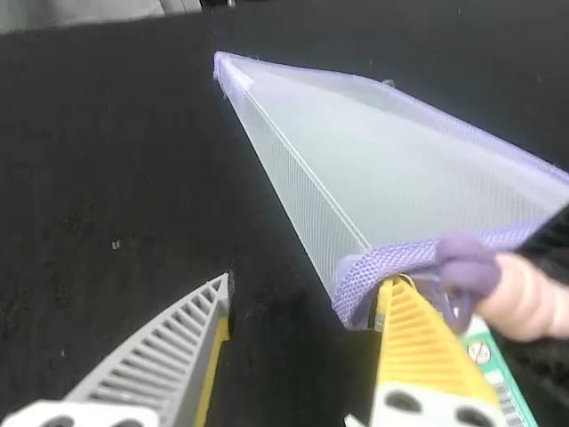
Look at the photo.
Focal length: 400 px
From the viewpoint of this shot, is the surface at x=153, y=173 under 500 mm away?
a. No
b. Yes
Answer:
b. Yes
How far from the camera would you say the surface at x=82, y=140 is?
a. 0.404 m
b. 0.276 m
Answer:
b. 0.276 m
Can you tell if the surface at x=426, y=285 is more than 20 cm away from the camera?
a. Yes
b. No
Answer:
b. No
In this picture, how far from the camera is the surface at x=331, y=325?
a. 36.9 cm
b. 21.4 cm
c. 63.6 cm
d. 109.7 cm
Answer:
b. 21.4 cm
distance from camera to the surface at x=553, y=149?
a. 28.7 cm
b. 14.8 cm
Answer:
a. 28.7 cm
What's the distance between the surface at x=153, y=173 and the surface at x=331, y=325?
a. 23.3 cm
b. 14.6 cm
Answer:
b. 14.6 cm
